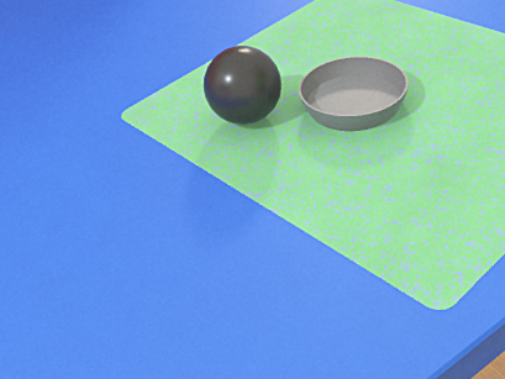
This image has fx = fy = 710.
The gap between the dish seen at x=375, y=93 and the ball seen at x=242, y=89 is 13 millimetres.
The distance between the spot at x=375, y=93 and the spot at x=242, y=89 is 105 millimetres.
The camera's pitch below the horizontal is 40 degrees.
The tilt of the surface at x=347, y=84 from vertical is 90 degrees.
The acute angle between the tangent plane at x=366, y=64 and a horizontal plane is 74 degrees.
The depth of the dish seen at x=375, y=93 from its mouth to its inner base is 13 millimetres.
